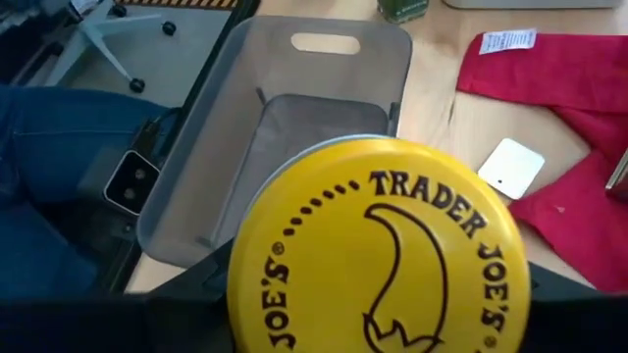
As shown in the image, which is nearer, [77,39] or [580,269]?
[580,269]

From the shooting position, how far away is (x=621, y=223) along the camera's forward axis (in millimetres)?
221

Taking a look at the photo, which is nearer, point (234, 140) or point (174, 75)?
point (234, 140)

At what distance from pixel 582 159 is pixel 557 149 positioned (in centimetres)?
1.8

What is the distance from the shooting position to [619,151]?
0.792 ft

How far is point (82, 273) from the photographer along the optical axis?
0.501m

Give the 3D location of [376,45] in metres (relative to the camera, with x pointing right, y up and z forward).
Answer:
(0.050, 0.104, 0.250)

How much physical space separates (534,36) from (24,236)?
0.756 meters

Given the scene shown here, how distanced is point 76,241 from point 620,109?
740 millimetres

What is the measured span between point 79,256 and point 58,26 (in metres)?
1.752

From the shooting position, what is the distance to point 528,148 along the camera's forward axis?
263mm

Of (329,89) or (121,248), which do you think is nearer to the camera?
(121,248)

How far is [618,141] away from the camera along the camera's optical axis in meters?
0.245

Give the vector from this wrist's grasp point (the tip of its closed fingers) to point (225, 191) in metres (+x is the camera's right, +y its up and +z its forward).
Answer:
(-0.088, 0.006, 0.169)

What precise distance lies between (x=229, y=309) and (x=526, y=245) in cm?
24.3

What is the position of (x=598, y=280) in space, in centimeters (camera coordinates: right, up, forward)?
(19.1, -7.0, 21.1)

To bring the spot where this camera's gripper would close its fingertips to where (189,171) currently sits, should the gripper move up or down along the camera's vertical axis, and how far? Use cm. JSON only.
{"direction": "up", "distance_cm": 2.3}

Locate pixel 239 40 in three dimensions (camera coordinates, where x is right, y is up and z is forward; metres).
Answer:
(-0.063, 0.117, 0.270)

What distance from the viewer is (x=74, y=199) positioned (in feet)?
1.929

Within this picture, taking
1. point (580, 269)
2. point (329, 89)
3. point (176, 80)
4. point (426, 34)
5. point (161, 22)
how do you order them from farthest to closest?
1. point (161, 22)
2. point (176, 80)
3. point (426, 34)
4. point (329, 89)
5. point (580, 269)

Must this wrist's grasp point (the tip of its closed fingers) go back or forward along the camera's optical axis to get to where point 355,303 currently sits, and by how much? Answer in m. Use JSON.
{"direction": "back", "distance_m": 0.052}

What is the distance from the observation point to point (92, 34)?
1.723 meters

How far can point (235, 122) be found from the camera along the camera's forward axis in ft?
0.948

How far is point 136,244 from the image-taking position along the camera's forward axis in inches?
10.14

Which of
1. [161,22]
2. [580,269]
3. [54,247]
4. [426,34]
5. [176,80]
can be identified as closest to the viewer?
[580,269]

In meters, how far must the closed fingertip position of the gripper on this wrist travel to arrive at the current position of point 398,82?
0.173

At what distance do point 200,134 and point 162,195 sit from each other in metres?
0.055
